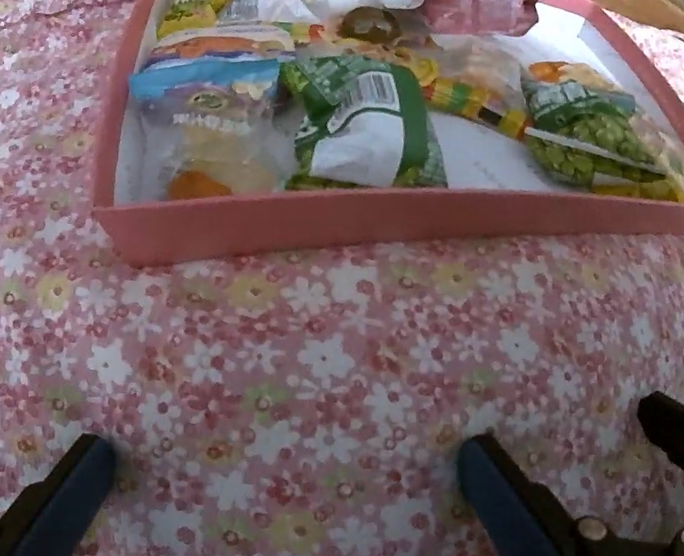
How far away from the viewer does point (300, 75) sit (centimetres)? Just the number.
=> 12.5
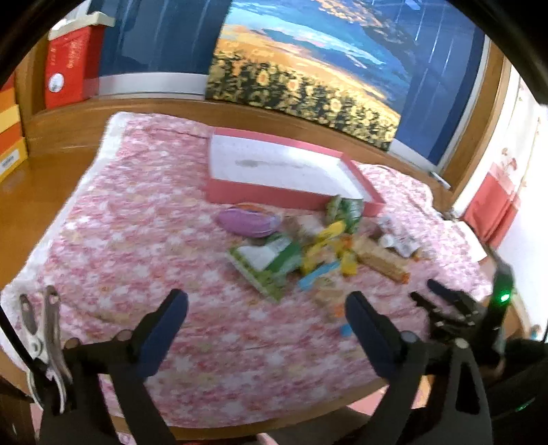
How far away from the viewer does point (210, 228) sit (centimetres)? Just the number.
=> 22.5
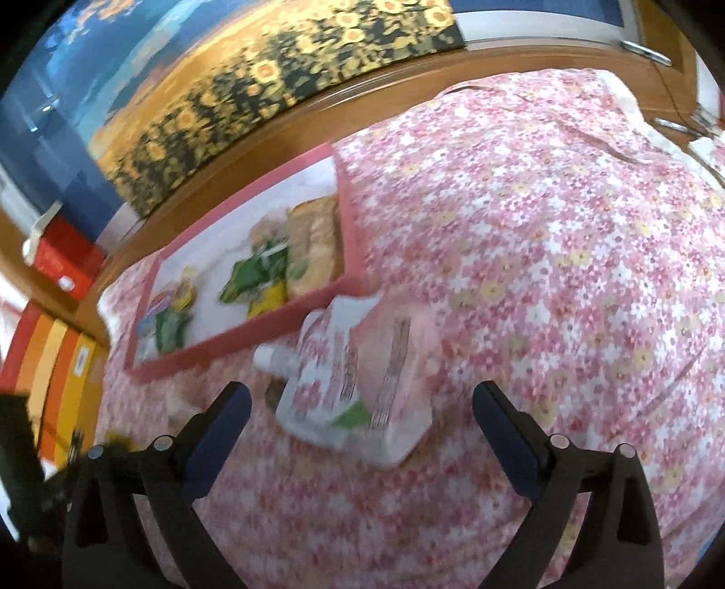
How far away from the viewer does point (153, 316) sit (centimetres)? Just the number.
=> 24.7
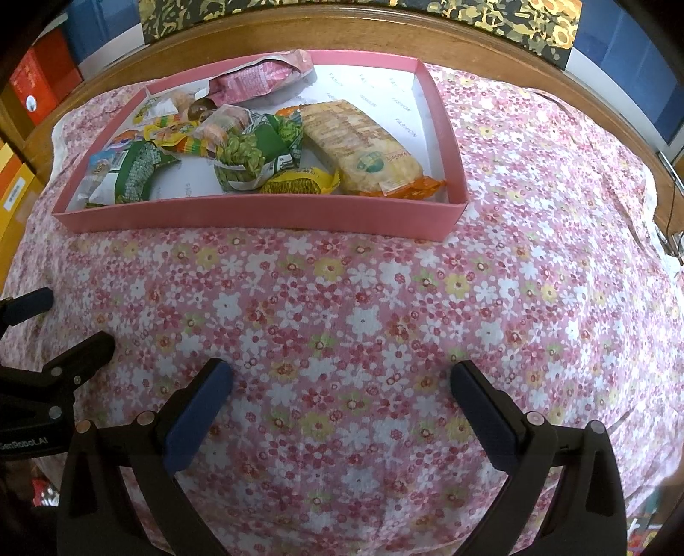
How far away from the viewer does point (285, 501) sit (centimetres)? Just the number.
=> 7.8
